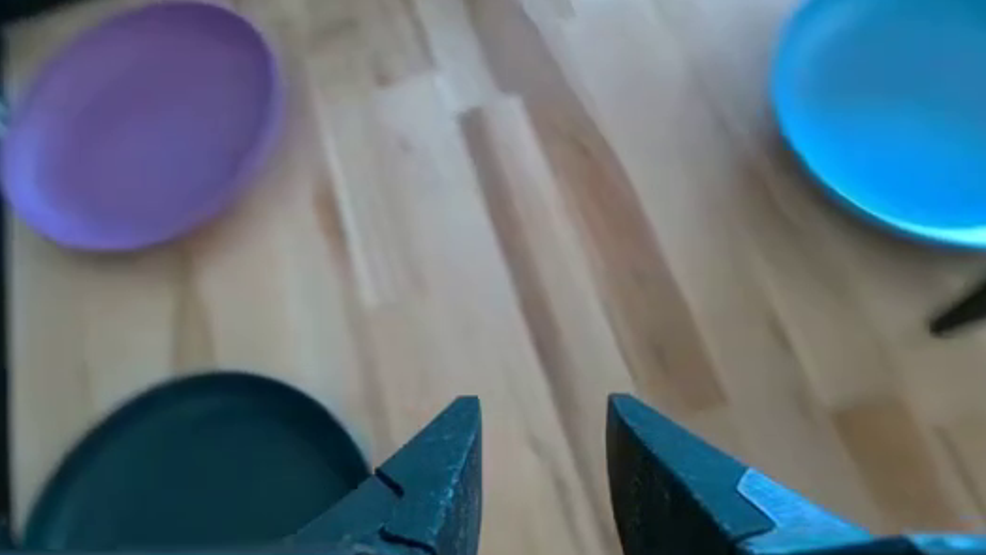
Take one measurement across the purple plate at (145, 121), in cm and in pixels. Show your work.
Physical size ≈ 19.8 cm
Edges: (9, 202), (272, 56)
Size in the image = √((272 - 9)² + (202 - 56)²) = 301 px
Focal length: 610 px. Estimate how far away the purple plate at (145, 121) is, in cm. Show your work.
Depth = focal length × physical size / size in the image = 610 × 19.8 / 301 = 40.1 cm
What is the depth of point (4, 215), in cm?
42.1
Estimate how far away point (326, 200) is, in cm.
39.2
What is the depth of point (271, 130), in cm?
39.8
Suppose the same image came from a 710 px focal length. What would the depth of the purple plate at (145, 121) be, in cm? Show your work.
Depth = focal length × physical size / size in the image = 710 × 19.8 / 301 = 46.7 cm
